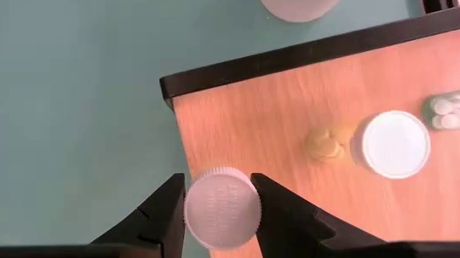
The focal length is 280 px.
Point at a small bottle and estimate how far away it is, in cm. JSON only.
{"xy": [221, 208], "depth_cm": 9.1}
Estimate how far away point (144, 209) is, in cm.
7.5
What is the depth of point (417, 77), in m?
0.167
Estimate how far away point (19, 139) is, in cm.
31.3
